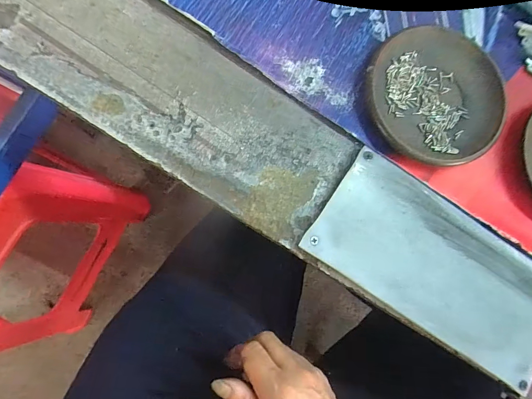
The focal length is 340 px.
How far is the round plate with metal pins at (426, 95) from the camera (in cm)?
27.5
